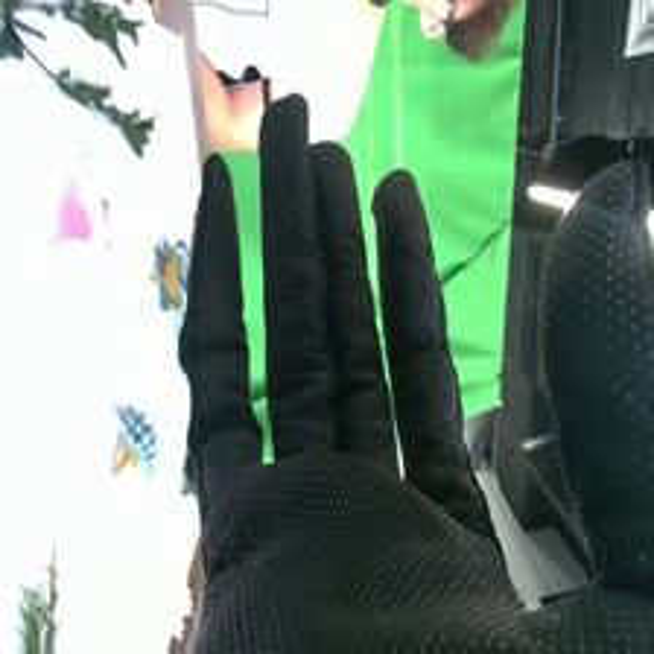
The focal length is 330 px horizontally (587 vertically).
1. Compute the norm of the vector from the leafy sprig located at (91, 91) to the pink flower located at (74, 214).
54 millimetres
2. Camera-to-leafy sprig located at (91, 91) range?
216 millimetres
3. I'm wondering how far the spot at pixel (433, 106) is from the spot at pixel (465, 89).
112 millimetres
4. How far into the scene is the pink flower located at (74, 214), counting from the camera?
195 millimetres
